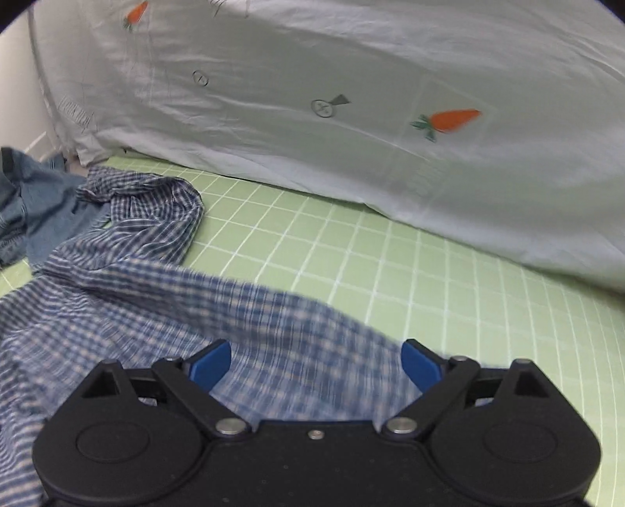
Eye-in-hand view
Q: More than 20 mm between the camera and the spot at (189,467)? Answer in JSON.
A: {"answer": true}
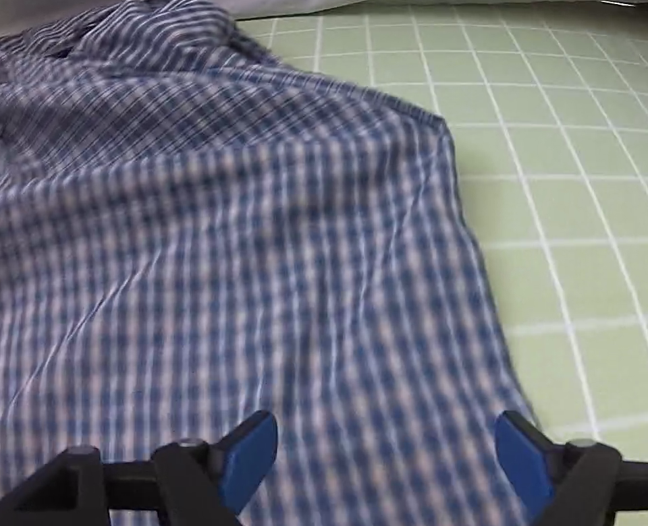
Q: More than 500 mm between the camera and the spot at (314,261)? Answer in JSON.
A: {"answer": false}
